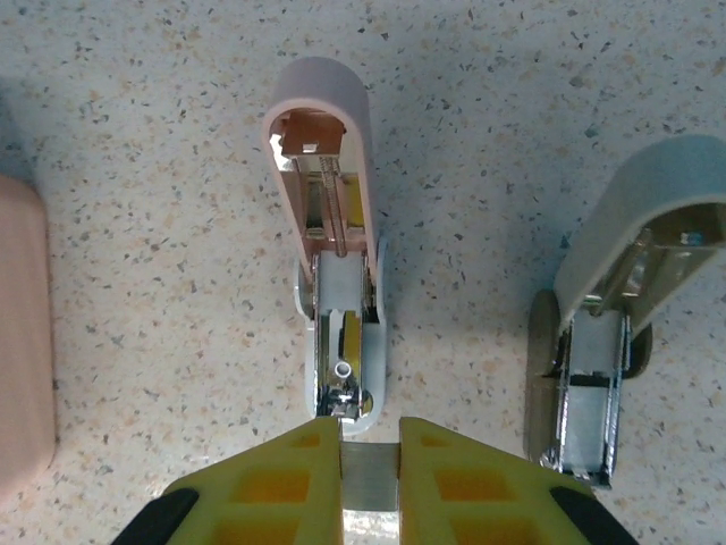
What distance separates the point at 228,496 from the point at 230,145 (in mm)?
128

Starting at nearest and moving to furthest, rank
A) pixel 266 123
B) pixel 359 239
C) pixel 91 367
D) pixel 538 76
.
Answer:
pixel 266 123, pixel 359 239, pixel 538 76, pixel 91 367

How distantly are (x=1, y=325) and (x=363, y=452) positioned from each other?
0.13 meters

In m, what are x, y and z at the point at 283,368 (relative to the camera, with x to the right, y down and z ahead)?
(-0.029, 0.033, 0.159)

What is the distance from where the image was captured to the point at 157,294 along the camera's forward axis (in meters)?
0.16

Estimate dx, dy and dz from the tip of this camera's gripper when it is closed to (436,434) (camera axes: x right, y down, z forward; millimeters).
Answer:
(12, -6, -12)

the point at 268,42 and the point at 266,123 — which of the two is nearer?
the point at 266,123

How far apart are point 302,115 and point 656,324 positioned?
0.425 ft

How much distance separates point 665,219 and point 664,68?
0.09m

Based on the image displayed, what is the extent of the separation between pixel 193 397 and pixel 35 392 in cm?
5.6

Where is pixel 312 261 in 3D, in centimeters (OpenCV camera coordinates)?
(-1.5, -0.5, 13.2)

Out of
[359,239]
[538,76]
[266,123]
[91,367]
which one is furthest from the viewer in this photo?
[91,367]

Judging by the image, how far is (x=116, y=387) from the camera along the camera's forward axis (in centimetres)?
16.7

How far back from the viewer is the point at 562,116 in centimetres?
14.6

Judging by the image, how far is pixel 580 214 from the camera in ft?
0.48

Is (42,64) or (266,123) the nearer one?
(266,123)

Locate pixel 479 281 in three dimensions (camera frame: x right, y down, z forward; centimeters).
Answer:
(3.9, 0.1, 15.1)

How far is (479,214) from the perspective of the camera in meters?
0.15

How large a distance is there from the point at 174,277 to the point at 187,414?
0.05 m

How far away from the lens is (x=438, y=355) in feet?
0.50

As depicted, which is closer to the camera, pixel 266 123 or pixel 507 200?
pixel 266 123

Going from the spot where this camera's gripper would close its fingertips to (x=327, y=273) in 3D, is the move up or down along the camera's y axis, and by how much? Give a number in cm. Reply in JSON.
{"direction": "up", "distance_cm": 3.6}

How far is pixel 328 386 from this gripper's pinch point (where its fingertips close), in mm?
50

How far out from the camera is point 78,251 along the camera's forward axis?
16.8 centimetres

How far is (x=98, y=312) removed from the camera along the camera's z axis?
0.549 ft

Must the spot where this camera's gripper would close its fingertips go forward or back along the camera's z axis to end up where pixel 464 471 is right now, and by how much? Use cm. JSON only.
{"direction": "back", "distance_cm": 2.3}

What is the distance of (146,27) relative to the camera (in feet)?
0.53
